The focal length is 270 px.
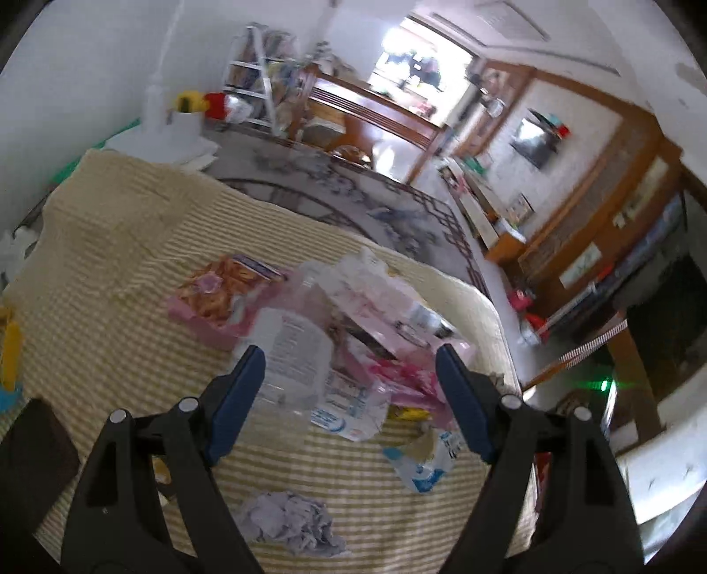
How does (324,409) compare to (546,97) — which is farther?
(546,97)

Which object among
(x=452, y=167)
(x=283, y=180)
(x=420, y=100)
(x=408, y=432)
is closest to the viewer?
(x=408, y=432)

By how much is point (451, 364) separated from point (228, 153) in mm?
553

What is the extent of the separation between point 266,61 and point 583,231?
8.514ft

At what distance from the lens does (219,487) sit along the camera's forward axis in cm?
15.3

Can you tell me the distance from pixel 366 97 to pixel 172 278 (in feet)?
2.067

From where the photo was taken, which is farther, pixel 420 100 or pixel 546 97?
pixel 420 100

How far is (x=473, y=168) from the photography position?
3.425 m

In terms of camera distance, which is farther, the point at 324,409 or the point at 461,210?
the point at 461,210

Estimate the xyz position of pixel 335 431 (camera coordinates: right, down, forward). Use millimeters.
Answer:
(-14, 131, 204)

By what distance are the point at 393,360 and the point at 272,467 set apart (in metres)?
0.145

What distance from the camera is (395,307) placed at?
0.238 meters

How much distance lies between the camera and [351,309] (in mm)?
224

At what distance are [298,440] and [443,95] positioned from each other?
5.656 metres

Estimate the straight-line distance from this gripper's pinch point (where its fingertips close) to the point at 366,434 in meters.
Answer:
0.112

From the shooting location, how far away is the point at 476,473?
246 millimetres

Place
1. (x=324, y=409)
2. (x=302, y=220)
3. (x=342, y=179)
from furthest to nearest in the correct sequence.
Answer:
(x=342, y=179)
(x=302, y=220)
(x=324, y=409)

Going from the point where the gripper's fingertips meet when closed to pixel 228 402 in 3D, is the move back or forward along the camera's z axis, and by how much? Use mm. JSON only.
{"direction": "back", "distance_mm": 57}

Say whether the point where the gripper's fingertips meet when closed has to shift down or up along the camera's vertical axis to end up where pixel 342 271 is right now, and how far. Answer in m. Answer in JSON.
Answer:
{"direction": "up", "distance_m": 0.039}

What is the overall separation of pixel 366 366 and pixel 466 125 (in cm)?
500.6

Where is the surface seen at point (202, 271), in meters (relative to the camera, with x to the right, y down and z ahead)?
(-0.132, -0.005, 0.217)

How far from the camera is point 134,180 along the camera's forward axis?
0.874 feet

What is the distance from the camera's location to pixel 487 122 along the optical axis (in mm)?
3372

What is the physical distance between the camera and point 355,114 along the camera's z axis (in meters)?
0.632

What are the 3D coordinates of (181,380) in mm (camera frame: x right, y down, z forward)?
(-154, 94, 198)

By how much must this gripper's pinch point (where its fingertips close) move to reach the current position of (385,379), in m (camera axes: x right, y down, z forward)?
(0.028, 0.050, 0.083)

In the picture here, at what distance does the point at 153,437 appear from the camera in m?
0.052
